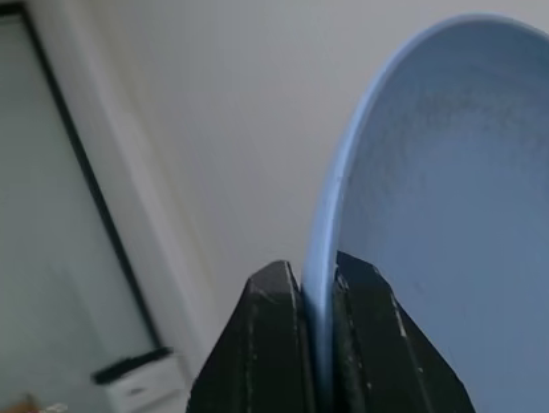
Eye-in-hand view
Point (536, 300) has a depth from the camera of 6.1 inches.
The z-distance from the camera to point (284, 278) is 3.0 inches.
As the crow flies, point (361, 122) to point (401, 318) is 1.5 inches.
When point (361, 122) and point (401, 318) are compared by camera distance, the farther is point (361, 122).
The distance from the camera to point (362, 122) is 3.8 inches.
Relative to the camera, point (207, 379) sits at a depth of 2.5 inches.
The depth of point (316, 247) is 3.1 inches.
